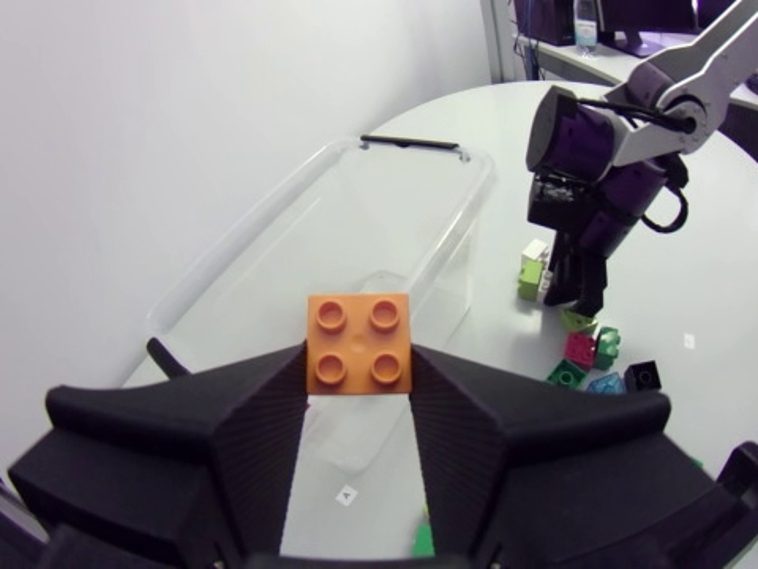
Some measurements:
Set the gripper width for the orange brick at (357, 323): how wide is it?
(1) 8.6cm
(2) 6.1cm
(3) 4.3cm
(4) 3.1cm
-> (4)
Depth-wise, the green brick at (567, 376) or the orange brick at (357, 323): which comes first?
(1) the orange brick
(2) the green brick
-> (1)
